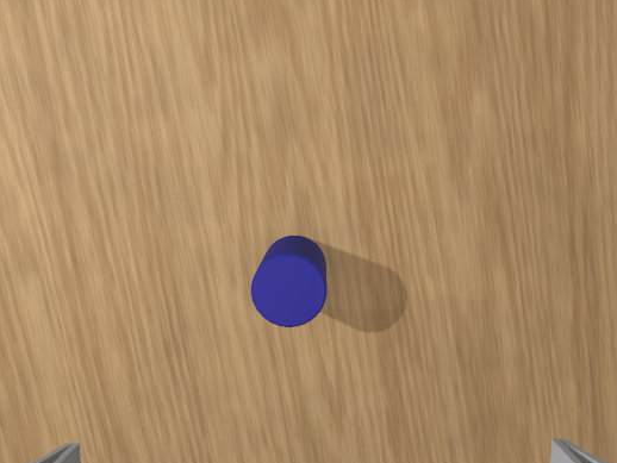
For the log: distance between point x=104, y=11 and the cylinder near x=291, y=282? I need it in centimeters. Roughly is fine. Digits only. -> 25
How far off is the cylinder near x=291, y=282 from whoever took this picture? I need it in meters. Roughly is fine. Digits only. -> 0.37
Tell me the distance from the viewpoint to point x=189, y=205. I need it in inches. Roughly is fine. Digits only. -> 17
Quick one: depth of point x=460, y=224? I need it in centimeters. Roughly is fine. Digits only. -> 43
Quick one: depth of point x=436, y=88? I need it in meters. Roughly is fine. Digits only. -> 0.42
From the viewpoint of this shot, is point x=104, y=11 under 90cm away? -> Yes.
